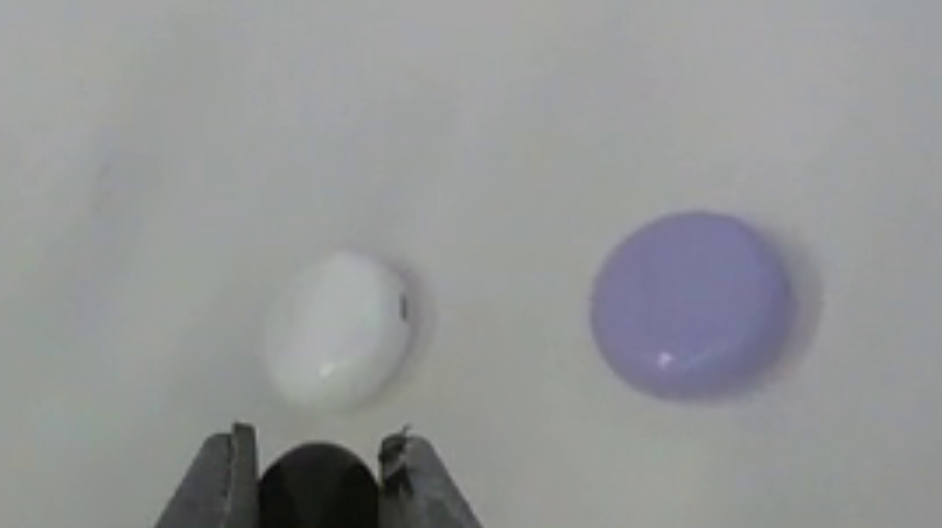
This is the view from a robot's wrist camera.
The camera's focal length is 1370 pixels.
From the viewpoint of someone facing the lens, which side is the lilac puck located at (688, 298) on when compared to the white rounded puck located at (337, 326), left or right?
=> Left.
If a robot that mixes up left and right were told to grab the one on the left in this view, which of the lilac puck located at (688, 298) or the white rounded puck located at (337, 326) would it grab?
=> The lilac puck.
